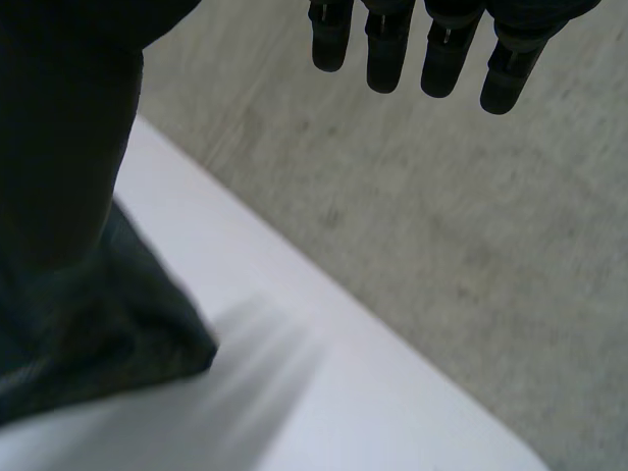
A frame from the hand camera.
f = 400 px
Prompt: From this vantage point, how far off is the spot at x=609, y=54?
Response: Roughly 42.1 cm

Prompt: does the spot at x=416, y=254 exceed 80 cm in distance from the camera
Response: No

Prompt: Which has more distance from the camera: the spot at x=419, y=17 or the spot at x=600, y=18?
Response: The spot at x=419, y=17

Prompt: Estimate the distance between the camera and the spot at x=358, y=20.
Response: Roughly 50.4 cm

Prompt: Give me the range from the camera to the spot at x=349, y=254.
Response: Roughly 58.0 cm

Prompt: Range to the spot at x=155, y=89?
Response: Roughly 61.6 cm

